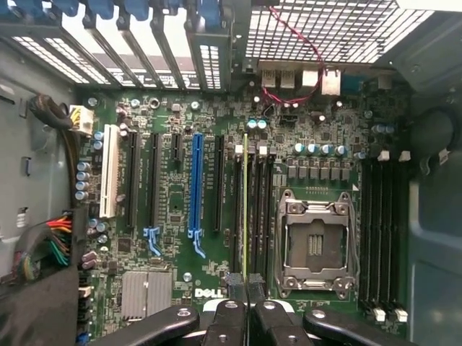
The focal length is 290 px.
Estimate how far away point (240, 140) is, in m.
0.278
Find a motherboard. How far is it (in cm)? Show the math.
Position in the image: (203, 187)
Opposite edges: (90, 213), (399, 208)
Size in pixels = sqrt((399 - 90)**2 + (213 - 208)**2) = 309 px
Real size ~ 29.8 cm
Depth = focal length * real size / size in pixels = 290 * 29.8 / 309 = 28.0 cm
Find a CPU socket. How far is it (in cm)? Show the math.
Position in the image: (315, 248)
Opposite edges: (314, 290), (317, 201)
Size in pixels = sqrt((317 - 314)**2 + (290 - 201)**2) = 89 px
Real size ~ 8.4 cm
Depth = focal length * real size / size in pixels = 290 * 8.4 / 89 = 27.4 cm
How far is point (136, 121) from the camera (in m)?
0.276
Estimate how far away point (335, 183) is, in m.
0.277
